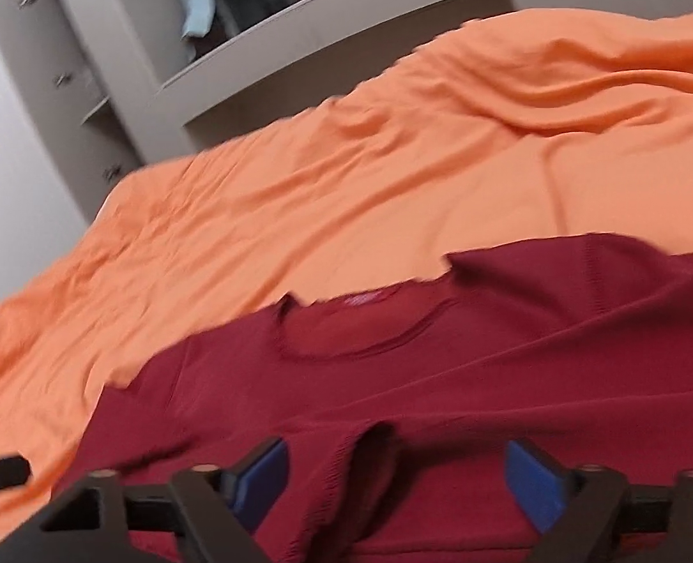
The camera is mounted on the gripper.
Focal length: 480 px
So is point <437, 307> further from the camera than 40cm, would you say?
Nope
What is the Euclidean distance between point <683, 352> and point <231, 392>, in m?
0.29m
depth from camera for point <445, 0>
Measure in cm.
136cm
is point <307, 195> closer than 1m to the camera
Yep
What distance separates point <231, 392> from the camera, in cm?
33cm
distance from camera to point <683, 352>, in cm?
16cm
